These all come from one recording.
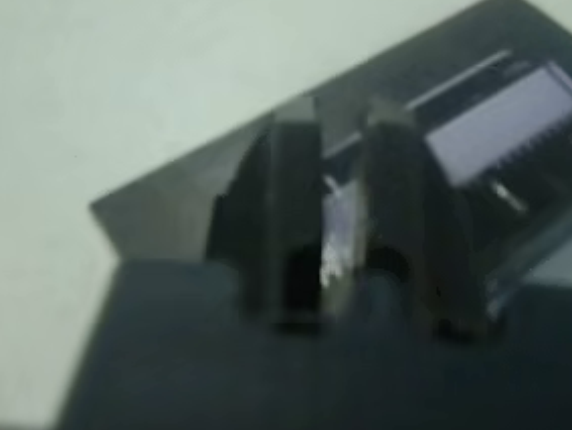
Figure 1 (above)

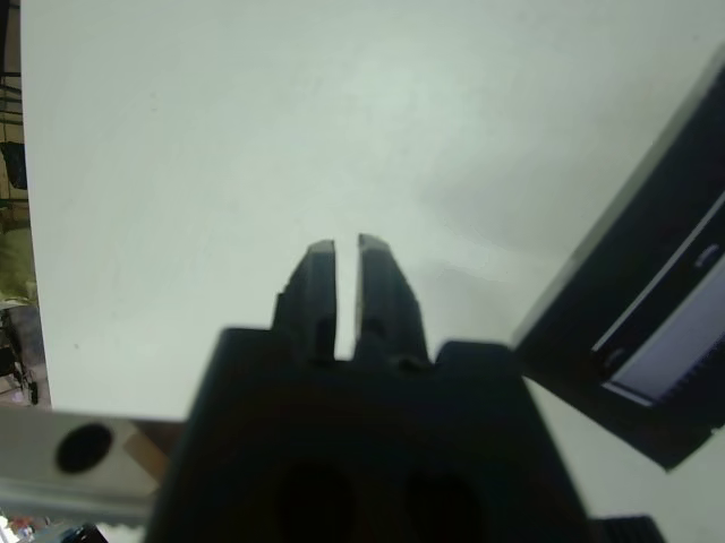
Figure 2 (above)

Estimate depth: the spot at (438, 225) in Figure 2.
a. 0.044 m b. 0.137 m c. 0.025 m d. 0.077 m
b

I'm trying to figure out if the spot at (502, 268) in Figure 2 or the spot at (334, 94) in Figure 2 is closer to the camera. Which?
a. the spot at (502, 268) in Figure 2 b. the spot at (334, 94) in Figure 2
a

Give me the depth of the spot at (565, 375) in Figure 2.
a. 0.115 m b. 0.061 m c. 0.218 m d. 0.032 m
a

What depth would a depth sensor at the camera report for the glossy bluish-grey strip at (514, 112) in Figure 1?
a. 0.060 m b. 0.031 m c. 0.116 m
c

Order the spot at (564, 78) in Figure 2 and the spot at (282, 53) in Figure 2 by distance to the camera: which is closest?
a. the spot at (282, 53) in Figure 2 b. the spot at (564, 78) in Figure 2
b

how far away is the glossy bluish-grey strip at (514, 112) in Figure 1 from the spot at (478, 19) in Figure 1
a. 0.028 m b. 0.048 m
a

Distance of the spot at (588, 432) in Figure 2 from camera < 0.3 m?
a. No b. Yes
b

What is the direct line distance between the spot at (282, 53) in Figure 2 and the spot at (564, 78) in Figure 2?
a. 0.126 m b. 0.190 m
a

